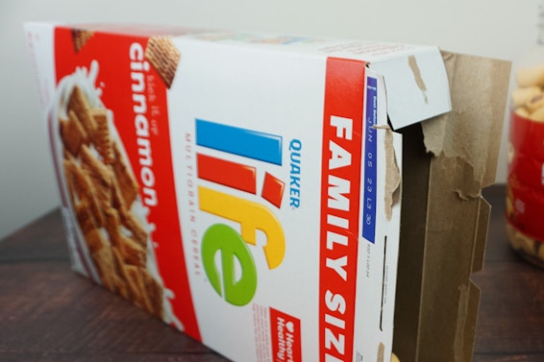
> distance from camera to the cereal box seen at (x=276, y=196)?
22.7 in or so.
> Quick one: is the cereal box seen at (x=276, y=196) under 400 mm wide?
Yes
